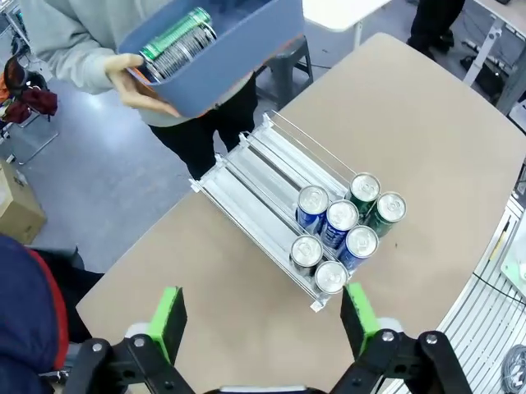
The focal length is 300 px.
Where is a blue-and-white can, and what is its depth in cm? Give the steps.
Location: (342, 213)
Endpoints: (326, 220), (352, 228)
Span in the image = √((352 − 326)² + (228 − 220)²) = 27 px
True span ≈ 4.3 cm
Depth = focal length × true span / span in the image = 300 × 4.3 / 27 = 47.8 cm
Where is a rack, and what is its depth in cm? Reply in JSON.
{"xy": [255, 184], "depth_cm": 64.0}
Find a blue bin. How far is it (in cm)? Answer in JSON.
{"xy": [252, 29], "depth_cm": 38.5}
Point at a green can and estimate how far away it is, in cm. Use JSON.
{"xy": [389, 209], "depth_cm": 45.1}
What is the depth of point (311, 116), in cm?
69.8
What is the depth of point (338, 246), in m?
0.525
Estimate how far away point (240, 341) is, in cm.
53.0
